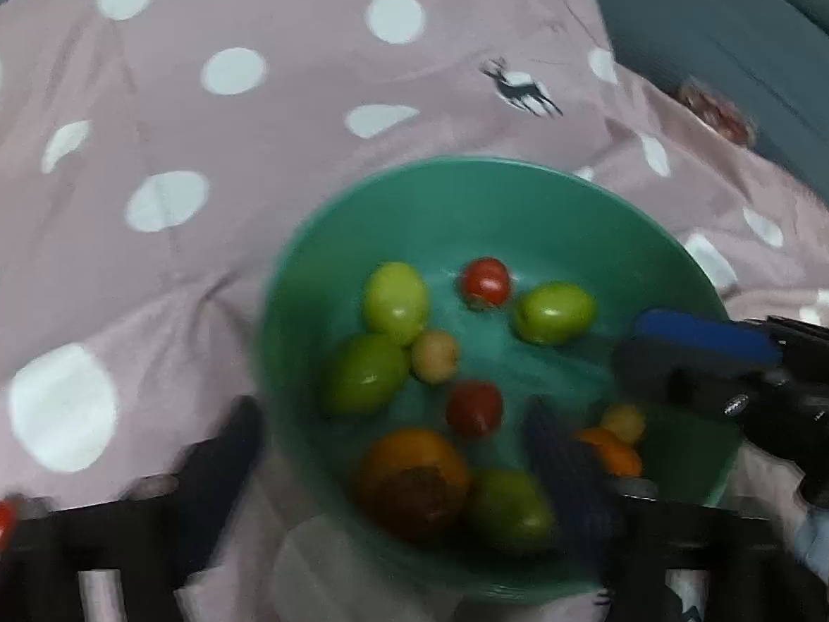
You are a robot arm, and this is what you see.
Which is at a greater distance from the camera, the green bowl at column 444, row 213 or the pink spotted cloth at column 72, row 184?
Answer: pink spotted cloth
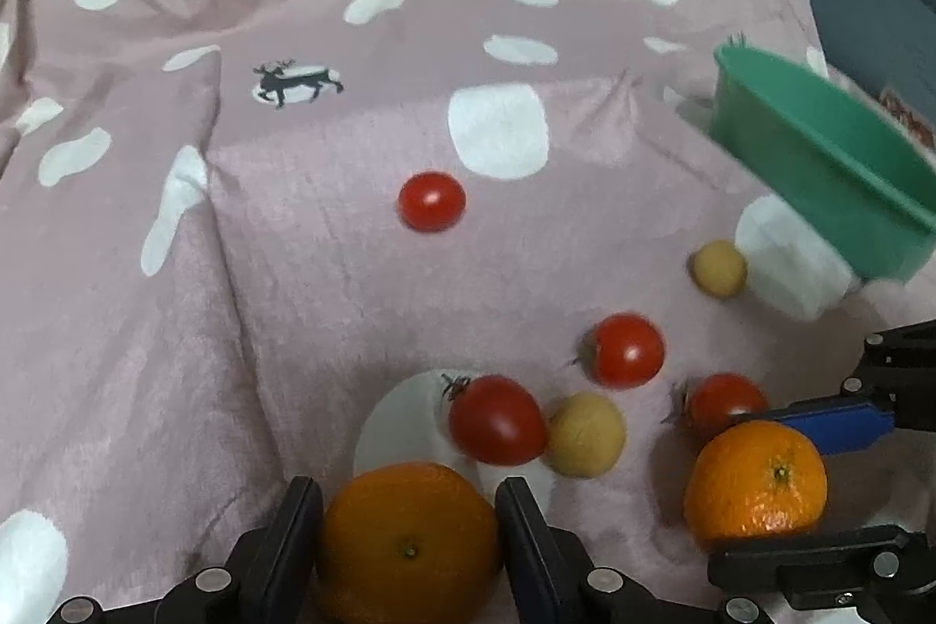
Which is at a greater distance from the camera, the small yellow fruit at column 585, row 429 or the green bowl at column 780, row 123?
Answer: green bowl
